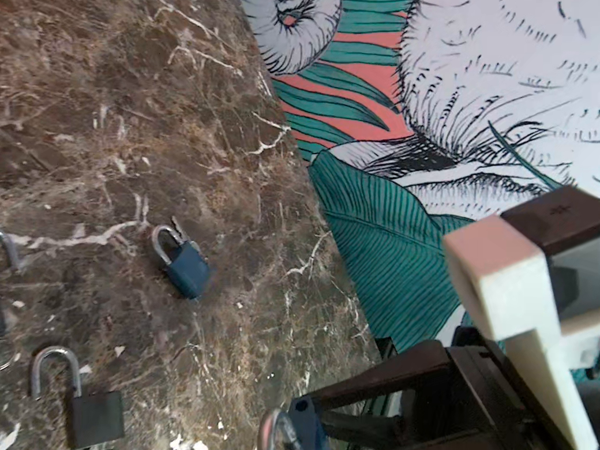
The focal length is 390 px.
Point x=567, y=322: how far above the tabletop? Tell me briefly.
It's 25.1 centimetres up.
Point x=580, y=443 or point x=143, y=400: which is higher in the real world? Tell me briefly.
It's point x=580, y=443.
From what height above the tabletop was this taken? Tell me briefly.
The camera is at 24.3 centimetres.
